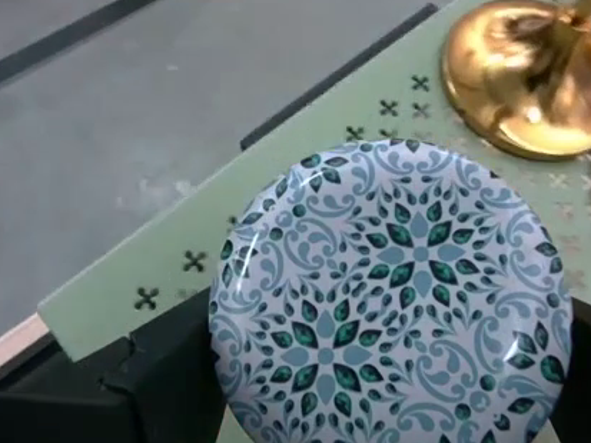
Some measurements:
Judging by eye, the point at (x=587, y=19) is 12.7 centimeters from the camera.
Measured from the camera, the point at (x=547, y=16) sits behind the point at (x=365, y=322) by 6.8 centimeters.
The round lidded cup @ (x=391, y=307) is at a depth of 7.6 centimeters.
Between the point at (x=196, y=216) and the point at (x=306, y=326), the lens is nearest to the point at (x=306, y=326).
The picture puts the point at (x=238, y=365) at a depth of 7.7 centimeters.
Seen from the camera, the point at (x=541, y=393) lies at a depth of 6.9 centimeters.
